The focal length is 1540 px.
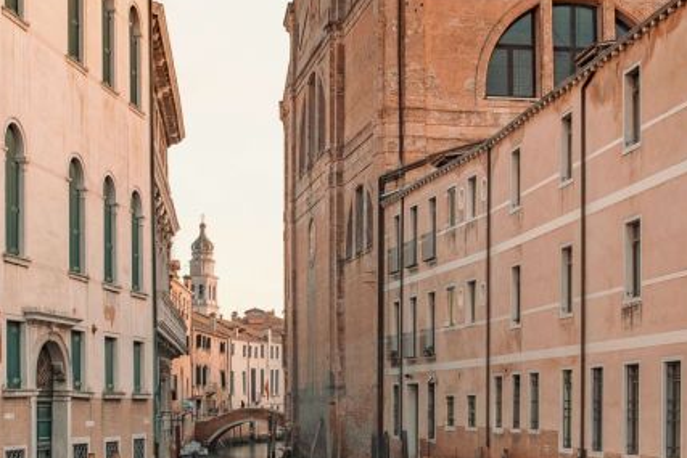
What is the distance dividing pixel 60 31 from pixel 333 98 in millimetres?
27153

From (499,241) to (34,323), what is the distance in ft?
45.2

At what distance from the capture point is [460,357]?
111 feet

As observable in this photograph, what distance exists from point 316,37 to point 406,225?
13.0m

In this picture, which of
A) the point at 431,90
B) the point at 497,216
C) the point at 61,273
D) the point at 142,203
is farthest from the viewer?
the point at 431,90

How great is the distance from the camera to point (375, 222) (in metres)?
42.1

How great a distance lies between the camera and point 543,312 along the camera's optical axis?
91.0 ft

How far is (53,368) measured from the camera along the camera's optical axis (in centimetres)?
2013

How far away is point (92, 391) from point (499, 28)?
78.5 ft

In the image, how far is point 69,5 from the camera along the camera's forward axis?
21095mm

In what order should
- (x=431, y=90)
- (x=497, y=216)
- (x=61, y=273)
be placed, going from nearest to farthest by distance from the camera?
1. (x=61, y=273)
2. (x=497, y=216)
3. (x=431, y=90)

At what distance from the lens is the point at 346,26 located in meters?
46.8

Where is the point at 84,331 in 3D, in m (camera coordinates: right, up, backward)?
(-3.58, -1.42, -21.16)

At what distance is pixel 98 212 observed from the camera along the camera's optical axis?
21.9m

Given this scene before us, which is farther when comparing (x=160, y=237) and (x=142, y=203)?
(x=160, y=237)

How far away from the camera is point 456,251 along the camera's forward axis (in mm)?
34258

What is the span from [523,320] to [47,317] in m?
12.3

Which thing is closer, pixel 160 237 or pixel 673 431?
pixel 673 431

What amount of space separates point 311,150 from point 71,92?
3125 cm

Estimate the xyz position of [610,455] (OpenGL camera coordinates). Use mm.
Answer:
(4099, -3482, -23617)

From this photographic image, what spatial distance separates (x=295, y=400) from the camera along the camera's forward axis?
54.7 m

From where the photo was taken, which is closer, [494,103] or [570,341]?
[570,341]

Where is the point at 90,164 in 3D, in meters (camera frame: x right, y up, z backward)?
(-3.55, 0.90, -21.53)
